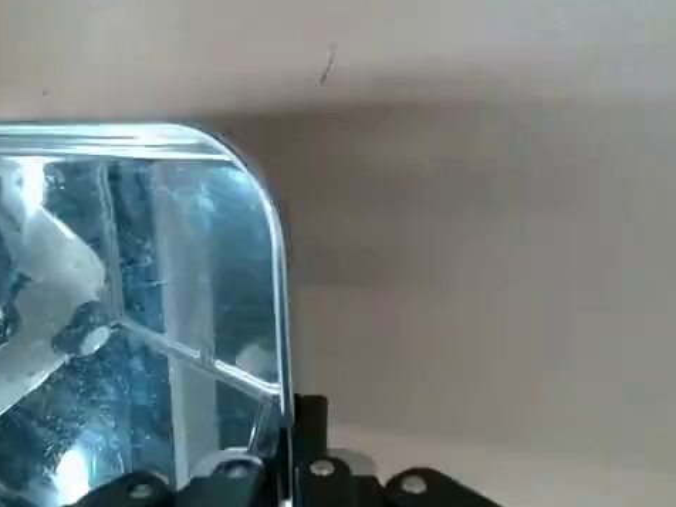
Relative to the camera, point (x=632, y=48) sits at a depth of 26.3cm.
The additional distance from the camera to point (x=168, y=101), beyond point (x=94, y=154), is 20.2cm.
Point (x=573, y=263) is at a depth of 30.8cm.
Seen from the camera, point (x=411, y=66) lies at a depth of 29.2cm.
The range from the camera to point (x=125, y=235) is 15.1cm.
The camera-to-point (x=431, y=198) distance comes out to 31.4cm.
